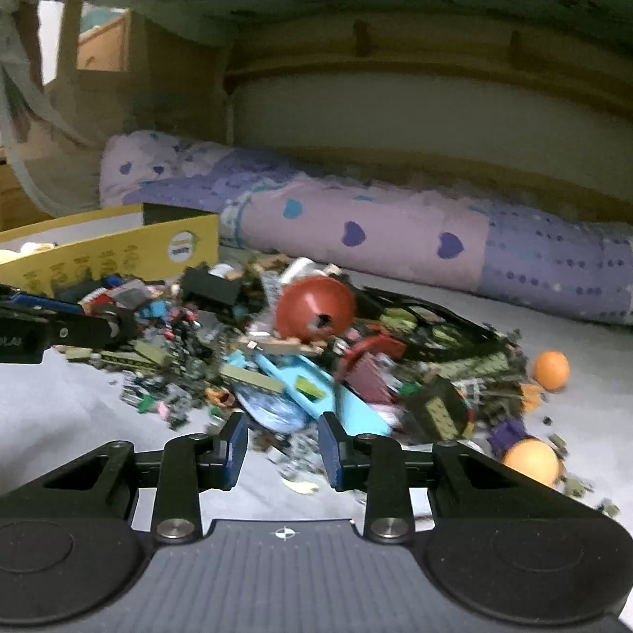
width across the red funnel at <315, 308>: 2.8 inches.
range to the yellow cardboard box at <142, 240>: 21.3 inches.
